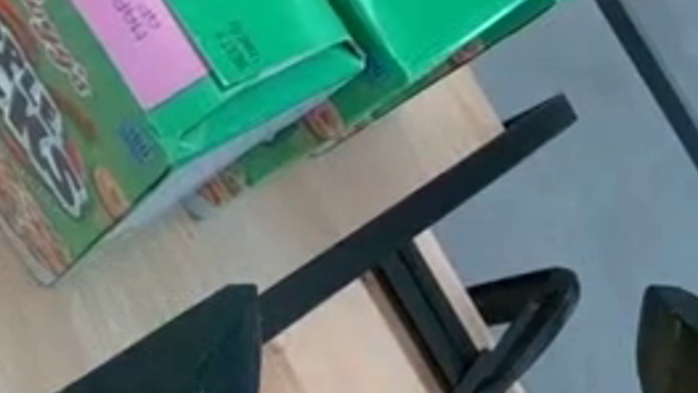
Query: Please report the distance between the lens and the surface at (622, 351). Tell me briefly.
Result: From the viewpoint of this photo, the surface at (622, 351) is 166.8 cm away.
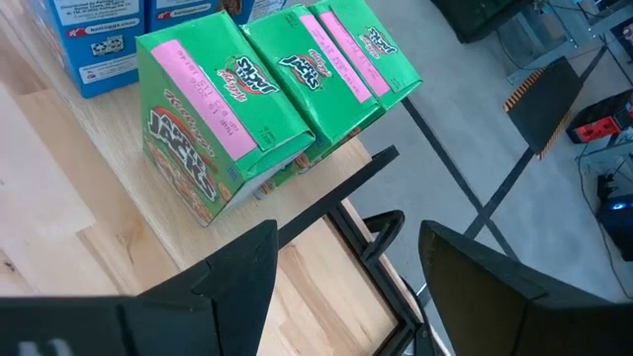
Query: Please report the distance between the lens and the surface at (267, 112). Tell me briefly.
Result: From the viewpoint of this photo, the surface at (267, 112) is 13.6 cm away.
